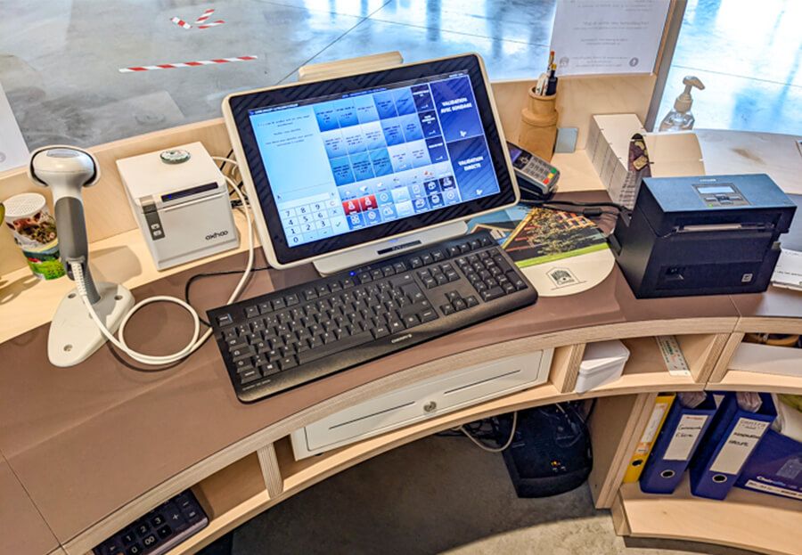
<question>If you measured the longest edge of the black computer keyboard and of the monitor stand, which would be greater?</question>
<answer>black computer keyboard</answer>
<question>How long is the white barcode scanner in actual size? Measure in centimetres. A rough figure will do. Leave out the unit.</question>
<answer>26</answer>
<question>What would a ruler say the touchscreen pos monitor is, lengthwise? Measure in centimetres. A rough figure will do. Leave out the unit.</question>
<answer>35</answer>
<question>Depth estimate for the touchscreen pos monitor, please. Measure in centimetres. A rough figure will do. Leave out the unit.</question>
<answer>133</answer>
